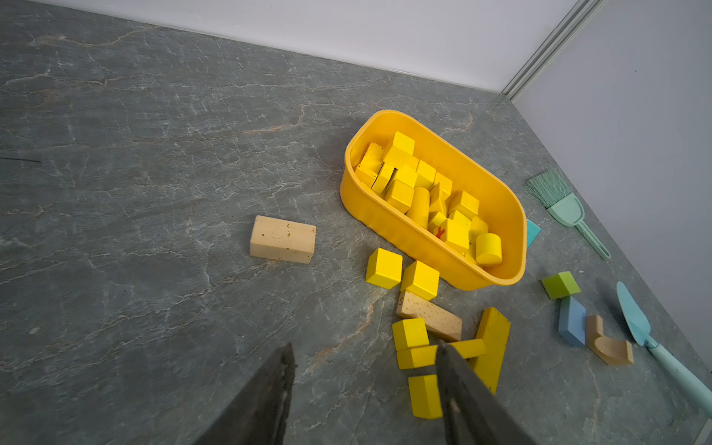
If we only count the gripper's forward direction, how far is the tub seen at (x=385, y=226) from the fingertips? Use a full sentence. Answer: The along-axis distance from the fingertips to the tub seen at (x=385, y=226) works out to 19.3 centimetres.
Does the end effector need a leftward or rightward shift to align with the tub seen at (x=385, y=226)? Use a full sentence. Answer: Measured against the claw, the tub seen at (x=385, y=226) lies right.
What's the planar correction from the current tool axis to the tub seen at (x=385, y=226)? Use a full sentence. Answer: The alignment correction needed for the tub seen at (x=385, y=226) in the gripper's frame is 3.1 centimetres to the right and 4.9 centimetres down.
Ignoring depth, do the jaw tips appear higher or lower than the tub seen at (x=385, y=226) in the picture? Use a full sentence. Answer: The jaw tips are lower in the picture.
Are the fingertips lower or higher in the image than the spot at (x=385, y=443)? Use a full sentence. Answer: In the image, the fingertips appear higher than the spot at (x=385, y=443).
